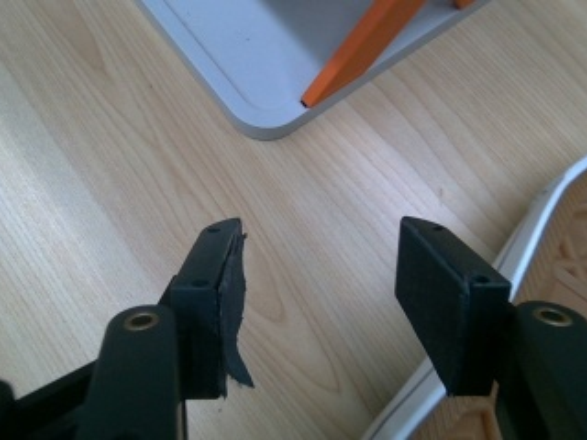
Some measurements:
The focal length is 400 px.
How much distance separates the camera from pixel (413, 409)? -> 0.114 m
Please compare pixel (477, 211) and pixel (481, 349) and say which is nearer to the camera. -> Pixel (481, 349)
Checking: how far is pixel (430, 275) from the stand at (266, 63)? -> 0.152 m
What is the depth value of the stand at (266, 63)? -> 0.199 m
